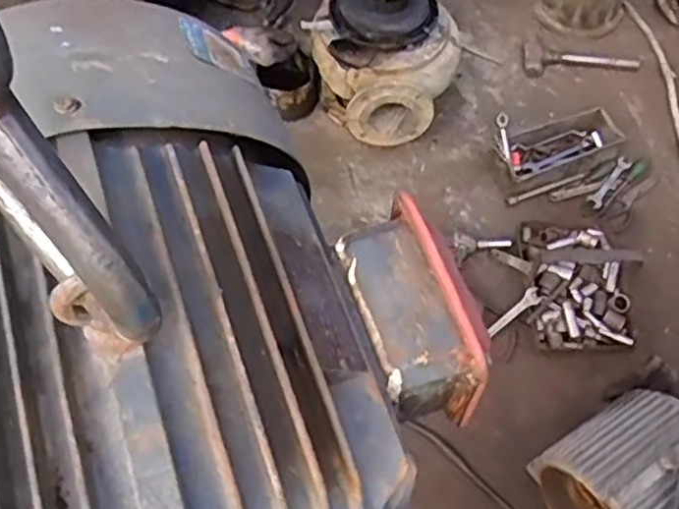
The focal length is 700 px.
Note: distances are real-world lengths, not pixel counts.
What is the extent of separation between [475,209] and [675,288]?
0.467m

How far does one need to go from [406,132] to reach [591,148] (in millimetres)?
459

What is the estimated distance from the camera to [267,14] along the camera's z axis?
1.798 meters

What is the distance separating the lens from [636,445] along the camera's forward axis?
1.113 meters

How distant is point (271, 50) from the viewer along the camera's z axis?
1.588 metres

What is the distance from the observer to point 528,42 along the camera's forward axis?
1.887 m

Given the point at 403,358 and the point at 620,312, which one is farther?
the point at 620,312

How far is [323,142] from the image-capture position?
1.736 metres

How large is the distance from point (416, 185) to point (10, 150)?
5.019ft

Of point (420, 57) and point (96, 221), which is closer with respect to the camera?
point (96, 221)

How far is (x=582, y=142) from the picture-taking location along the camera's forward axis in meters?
1.677

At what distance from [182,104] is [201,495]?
0.206 m

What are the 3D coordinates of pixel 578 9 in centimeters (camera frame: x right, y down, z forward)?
(65.1, -66.8, 187.6)

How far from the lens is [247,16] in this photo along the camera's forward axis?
204.0cm

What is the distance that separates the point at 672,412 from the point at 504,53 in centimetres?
111.3

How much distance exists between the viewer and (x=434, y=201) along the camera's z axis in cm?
163.4

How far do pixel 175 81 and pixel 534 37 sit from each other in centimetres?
169.8

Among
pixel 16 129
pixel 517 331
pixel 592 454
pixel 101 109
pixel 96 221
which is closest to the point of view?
pixel 16 129

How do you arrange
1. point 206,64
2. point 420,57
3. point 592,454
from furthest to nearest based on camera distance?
1. point 420,57
2. point 592,454
3. point 206,64

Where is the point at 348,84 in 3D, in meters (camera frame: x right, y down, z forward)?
(0.021, -0.395, 1.622)

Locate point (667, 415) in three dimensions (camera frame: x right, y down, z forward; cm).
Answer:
(54.5, 26.7, 113.8)

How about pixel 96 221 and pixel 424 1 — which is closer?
pixel 96 221

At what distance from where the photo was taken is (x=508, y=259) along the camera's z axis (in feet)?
5.014
